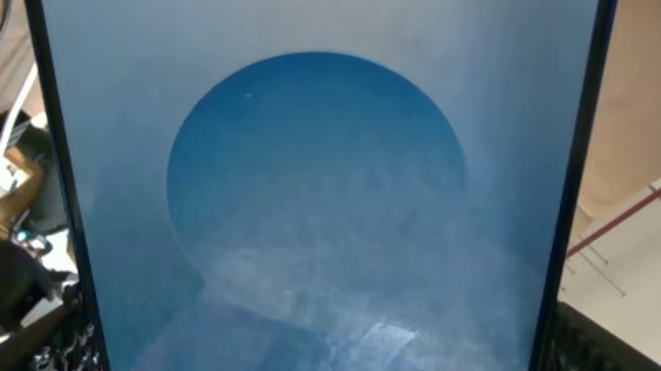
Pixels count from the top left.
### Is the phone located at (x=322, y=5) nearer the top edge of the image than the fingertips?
Yes.

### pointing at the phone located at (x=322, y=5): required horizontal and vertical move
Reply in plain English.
Just 0.1 centimeters to the right and 5.7 centimeters up.

